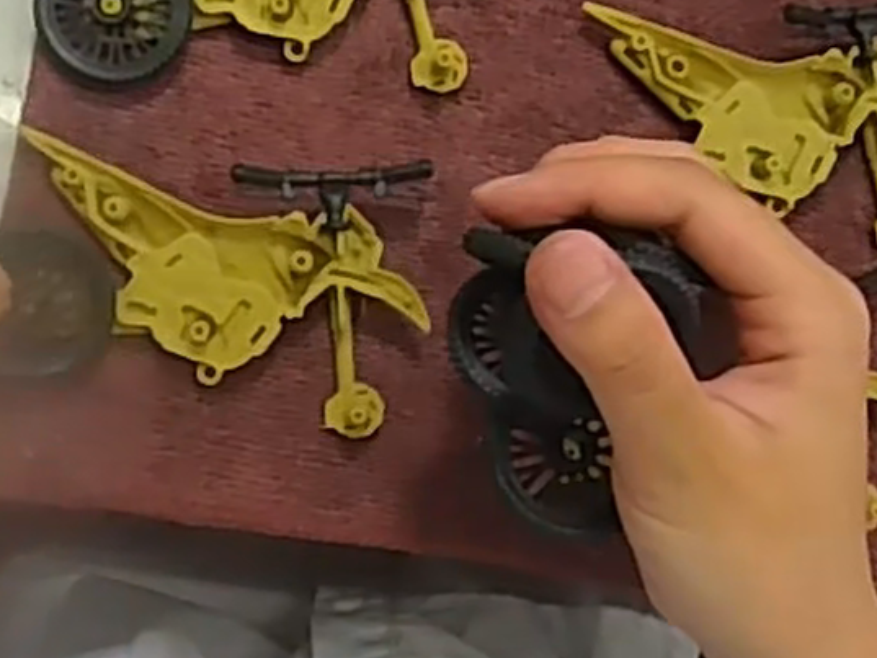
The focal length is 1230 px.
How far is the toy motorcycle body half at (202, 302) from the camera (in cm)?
31.0
